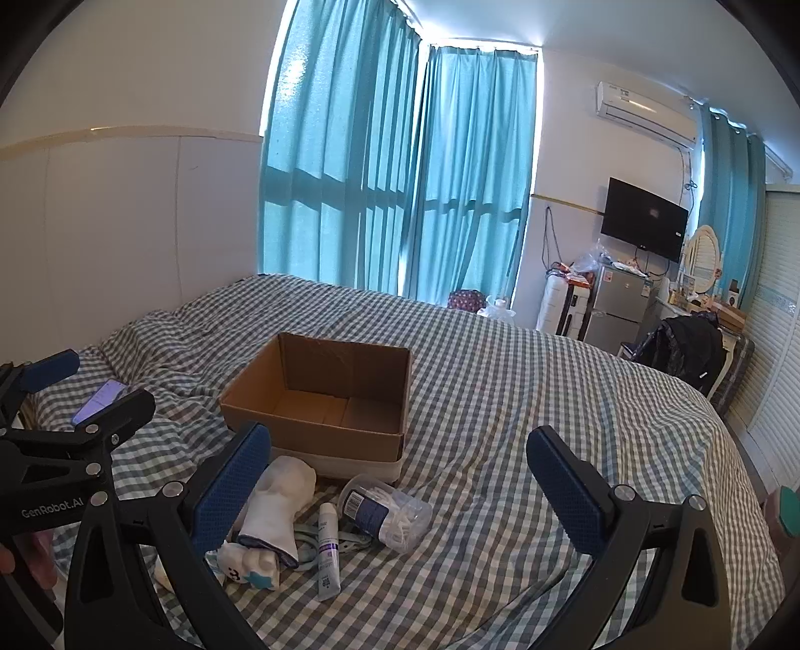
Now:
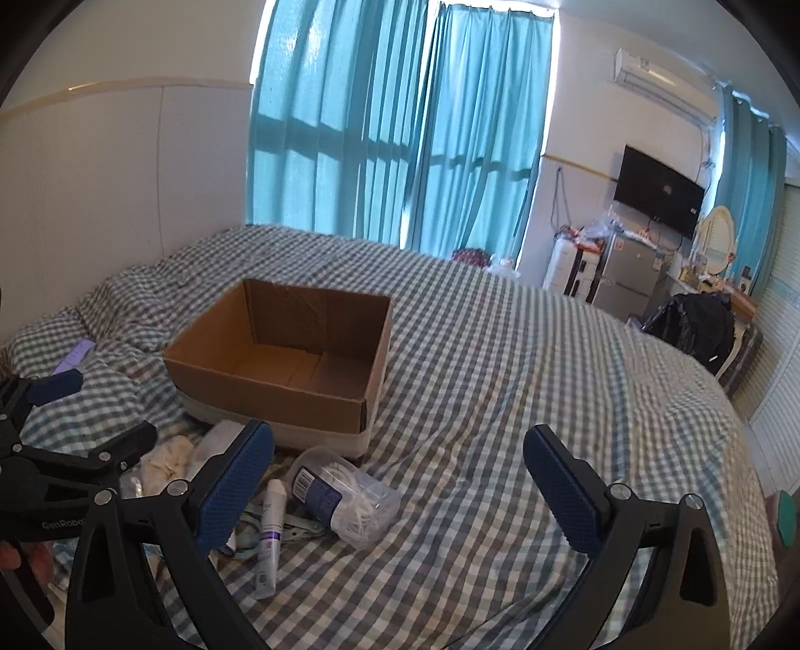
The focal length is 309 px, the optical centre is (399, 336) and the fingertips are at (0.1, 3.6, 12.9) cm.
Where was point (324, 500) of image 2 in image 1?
[374, 515]
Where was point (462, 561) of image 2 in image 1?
[485, 556]
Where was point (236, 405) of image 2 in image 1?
[287, 443]
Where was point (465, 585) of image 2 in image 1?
[489, 575]
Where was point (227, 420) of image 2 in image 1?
[282, 455]
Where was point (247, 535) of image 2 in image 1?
[304, 551]
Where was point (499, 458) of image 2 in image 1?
[507, 477]
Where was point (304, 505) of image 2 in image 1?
[353, 521]
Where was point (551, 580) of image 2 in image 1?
[558, 566]
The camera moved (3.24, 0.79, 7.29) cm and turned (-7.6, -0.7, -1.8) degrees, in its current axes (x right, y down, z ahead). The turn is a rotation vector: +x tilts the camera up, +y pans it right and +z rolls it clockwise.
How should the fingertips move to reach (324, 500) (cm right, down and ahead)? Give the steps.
Same point in image 1: (374, 515)
Lens distortion: too large to triangulate
Depth ≈ 21.5 cm
Right of the camera ≈ -5.9 cm
Down from the camera ≈ 13.0 cm
From the fingertips = (right, down, depth) − fingertips = (-5.9, 13.0, 21.5) − (0.1, 3.6, 12.9) = (-6.0, 9.4, 8.6) cm
Between the fingers? no
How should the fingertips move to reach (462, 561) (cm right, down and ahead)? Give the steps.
Same point in image 1: (485, 556)
Lens distortion: too large to triangulate
Depth ≈ 19.9 cm
Right of the camera ≈ 5.1 cm
Down from the camera ≈ 18.3 cm
From the fingertips = (right, down, depth) − fingertips = (5.1, 18.3, 19.9) − (0.1, 3.6, 12.9) = (5.0, 14.7, 7.0) cm
Between the fingers? no
